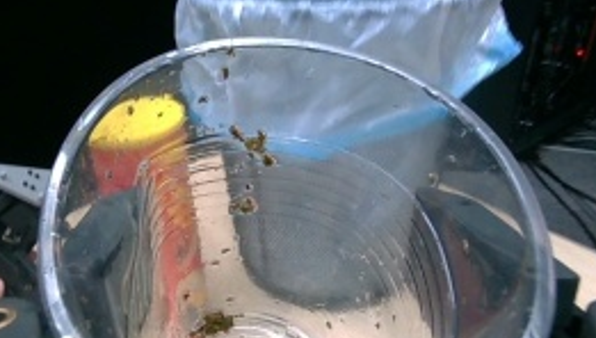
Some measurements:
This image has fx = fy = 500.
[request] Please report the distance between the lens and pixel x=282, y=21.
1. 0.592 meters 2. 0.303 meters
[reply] 2.
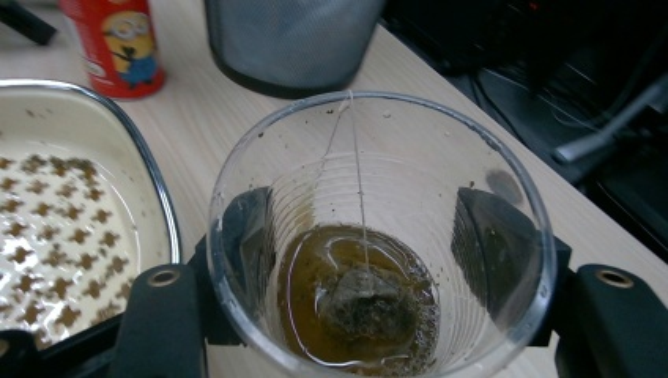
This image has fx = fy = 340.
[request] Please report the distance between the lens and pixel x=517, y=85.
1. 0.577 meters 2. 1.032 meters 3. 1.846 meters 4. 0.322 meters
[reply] 3.
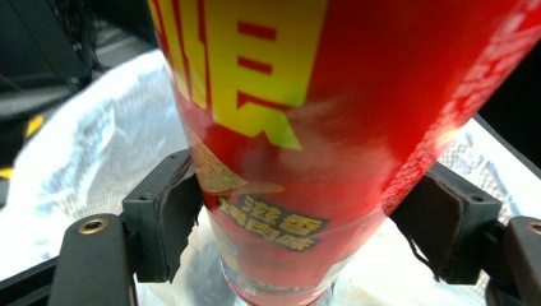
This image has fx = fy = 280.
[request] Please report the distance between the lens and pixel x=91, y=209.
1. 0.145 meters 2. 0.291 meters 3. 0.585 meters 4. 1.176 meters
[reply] 1.
